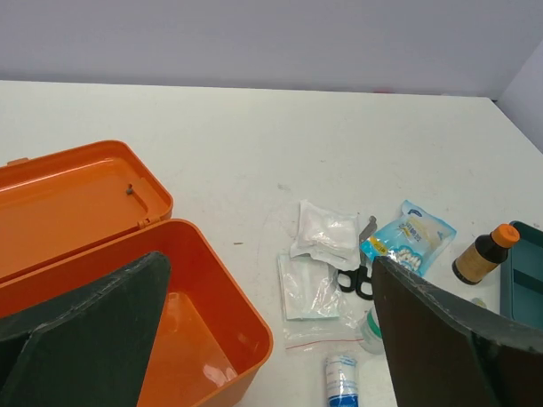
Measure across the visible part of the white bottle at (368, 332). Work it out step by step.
Real size ≈ 4.6 cm
Edge pixels: (365, 313), (373, 353)
Size in pixels = √((373 − 365)² + (353 − 313)²) = 41 px
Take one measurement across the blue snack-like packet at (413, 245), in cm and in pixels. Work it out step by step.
Real size ≈ 8.3 cm
Edge pixels: (387, 224), (432, 260)
Size in pixels = √((432 − 387)² + (260 − 224)²) = 58 px
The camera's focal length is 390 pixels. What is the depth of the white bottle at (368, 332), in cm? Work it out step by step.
Depth = focal length × real size ÷ size in pixels = 390 × 4.6 ÷ 41 = 43.8 cm
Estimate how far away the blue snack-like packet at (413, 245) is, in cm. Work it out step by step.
Depth = focal length × real size ÷ size in pixels = 390 × 8.3 ÷ 58 = 55.8 cm
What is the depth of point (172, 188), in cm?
54.1
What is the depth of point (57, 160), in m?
0.42
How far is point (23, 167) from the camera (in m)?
0.40
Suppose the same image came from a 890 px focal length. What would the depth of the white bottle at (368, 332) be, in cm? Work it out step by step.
Depth = focal length × real size ÷ size in pixels = 890 × 4.6 ÷ 41 = 99.9 cm
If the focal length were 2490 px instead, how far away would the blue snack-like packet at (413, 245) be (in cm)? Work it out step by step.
Depth = focal length × real size ÷ size in pixels = 2490 × 8.3 ÷ 58 = 356.3 cm
